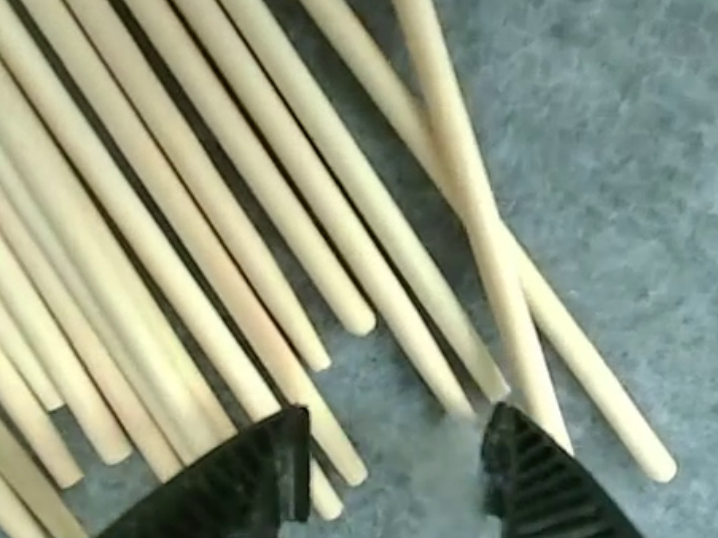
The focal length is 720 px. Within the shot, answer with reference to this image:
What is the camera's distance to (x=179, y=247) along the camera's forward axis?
5.05 inches

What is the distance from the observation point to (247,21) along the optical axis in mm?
118

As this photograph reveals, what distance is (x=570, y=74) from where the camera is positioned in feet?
0.412

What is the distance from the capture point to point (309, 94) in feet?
0.396

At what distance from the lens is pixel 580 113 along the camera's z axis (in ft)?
0.415

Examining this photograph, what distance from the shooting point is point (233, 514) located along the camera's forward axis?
0.097 m

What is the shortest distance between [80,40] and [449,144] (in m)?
0.063

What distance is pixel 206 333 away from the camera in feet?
0.418

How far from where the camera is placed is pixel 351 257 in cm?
12.6

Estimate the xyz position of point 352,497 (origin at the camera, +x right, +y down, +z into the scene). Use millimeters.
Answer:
(-1, 45, 139)

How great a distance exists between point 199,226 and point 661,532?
0.352 ft

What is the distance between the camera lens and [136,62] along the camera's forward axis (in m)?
0.119

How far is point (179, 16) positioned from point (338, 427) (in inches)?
3.03

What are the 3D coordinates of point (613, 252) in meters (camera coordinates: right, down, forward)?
(0.046, -0.003, 0.130)

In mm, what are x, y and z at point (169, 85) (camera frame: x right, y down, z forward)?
(-32, -31, 123)

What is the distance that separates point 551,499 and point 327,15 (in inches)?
3.24

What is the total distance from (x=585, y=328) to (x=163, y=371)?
0.255 feet

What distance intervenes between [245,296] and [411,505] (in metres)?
0.053
